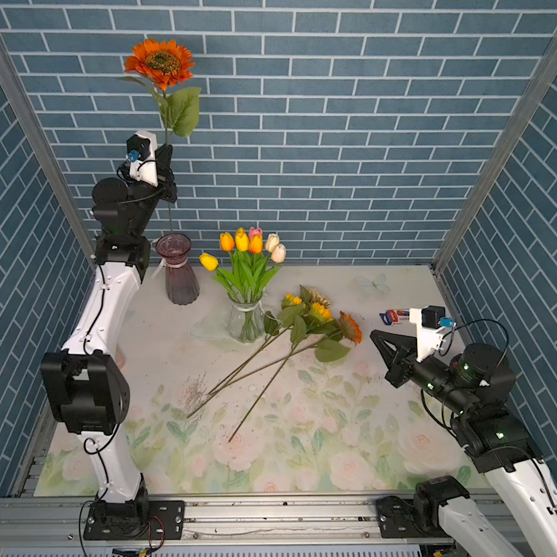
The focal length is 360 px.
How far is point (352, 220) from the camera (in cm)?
112.9
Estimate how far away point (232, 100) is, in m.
0.85
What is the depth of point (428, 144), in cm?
94.1
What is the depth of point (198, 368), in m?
0.99
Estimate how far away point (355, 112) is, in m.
0.88
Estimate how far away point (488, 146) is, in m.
0.95
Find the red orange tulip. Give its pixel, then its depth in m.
(254, 242), 0.844 m
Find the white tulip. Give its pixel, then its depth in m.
(271, 241), 0.867 m
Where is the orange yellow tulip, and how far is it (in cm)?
(242, 239), 85.9 cm
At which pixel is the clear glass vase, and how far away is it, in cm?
(246, 324), 101.6 cm
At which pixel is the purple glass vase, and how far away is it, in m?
(182, 290), 1.084 m
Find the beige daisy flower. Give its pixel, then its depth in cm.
(315, 296), 106.7 cm
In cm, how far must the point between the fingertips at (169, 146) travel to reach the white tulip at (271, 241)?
31.0
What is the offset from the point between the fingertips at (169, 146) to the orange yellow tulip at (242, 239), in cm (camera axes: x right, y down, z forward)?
14.0, 16.3, 14.4
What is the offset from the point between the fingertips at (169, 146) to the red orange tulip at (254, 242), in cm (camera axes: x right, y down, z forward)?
17.0, 17.4, 12.9
